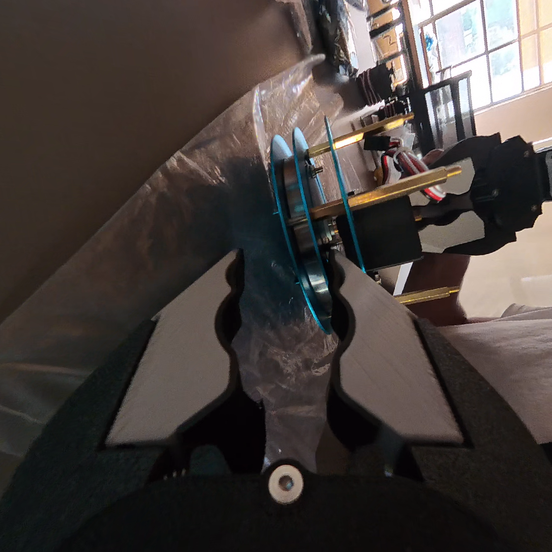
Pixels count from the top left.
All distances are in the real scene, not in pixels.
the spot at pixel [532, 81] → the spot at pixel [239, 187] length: 257.5 in
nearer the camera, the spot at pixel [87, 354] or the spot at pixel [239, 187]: the spot at pixel [87, 354]
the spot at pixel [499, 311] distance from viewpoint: 101.1 in
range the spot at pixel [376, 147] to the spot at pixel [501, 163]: 3.8 in
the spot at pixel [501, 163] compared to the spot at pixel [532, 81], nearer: the spot at pixel [501, 163]
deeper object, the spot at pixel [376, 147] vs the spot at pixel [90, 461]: the spot at pixel [376, 147]
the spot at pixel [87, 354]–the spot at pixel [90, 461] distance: 1.7 in
